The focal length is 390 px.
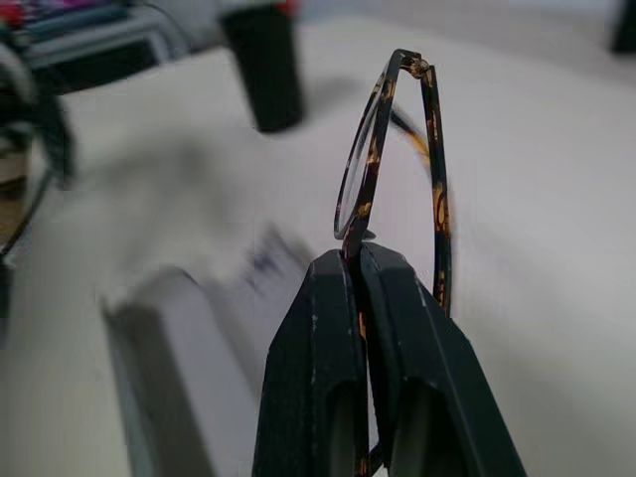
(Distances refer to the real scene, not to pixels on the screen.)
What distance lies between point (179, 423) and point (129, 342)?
0.07 meters

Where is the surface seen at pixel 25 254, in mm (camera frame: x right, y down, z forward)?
(-255, 16, 340)

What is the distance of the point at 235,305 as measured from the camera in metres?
0.26

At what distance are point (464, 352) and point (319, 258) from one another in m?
0.04

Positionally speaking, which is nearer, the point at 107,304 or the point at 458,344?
the point at 458,344

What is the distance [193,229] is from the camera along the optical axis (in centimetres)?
32.5

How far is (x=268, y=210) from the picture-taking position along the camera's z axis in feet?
1.07

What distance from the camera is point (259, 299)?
257mm

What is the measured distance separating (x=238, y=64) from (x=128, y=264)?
0.21 meters

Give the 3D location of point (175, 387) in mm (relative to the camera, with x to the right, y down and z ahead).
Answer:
(-79, 86, 221)

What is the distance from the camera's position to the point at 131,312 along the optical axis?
26.8cm

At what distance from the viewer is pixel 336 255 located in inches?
3.45

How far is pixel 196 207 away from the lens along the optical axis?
13.76 inches

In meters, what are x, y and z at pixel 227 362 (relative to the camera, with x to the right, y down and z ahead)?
(-0.051, 0.074, 0.229)

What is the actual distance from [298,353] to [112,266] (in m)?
0.29

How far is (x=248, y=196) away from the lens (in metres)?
0.35

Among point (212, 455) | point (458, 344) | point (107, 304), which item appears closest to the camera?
point (458, 344)

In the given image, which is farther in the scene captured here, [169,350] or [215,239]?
[215,239]

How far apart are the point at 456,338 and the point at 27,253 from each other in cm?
39.1

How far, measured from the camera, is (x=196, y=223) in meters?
0.33

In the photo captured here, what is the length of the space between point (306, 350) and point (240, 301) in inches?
8.01

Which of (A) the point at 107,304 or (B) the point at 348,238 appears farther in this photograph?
(A) the point at 107,304

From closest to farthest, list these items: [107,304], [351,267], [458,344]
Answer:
[458,344] < [351,267] < [107,304]
